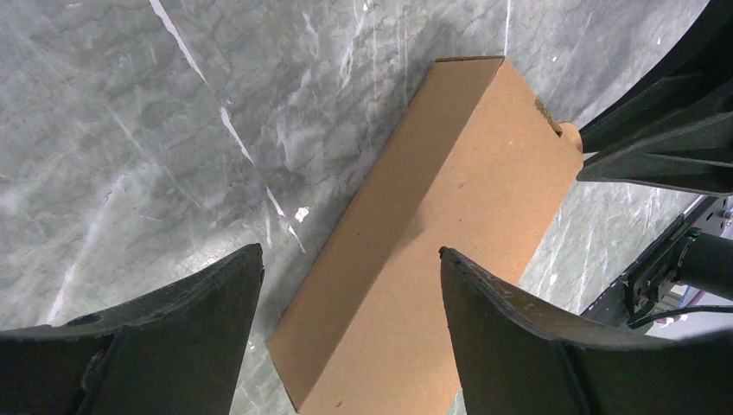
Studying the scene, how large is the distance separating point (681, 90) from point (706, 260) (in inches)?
11.29

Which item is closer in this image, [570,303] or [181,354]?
[181,354]

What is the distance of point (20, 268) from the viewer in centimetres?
14.0

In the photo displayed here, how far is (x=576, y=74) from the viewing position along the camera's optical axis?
0.879 ft

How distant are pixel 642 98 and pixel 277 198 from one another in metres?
0.22

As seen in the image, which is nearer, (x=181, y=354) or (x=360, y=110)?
(x=181, y=354)

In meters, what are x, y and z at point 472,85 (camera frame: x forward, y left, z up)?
(0.169, -0.049, 0.057)

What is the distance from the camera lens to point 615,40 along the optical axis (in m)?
0.28

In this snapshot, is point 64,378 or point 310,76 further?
point 310,76

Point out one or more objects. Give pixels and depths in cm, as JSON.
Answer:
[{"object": "box", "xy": [449, 199], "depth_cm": 16.8}]

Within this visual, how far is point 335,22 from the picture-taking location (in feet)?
0.57

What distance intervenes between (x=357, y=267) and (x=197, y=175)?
0.268 feet

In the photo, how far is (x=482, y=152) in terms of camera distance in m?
0.17

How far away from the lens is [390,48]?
0.19 meters

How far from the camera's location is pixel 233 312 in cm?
11.7

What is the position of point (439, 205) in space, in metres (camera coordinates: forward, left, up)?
(0.166, -0.033, 0.002)

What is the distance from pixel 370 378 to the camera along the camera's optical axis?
17.2 cm

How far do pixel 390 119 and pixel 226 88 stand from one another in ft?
0.28
